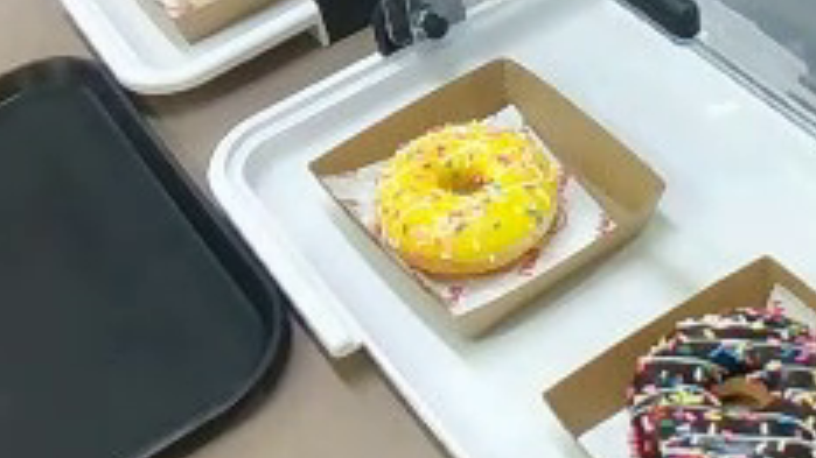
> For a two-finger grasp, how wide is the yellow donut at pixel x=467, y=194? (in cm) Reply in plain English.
From the image, the width of the yellow donut at pixel x=467, y=194 is estimated at 9.0 centimeters.
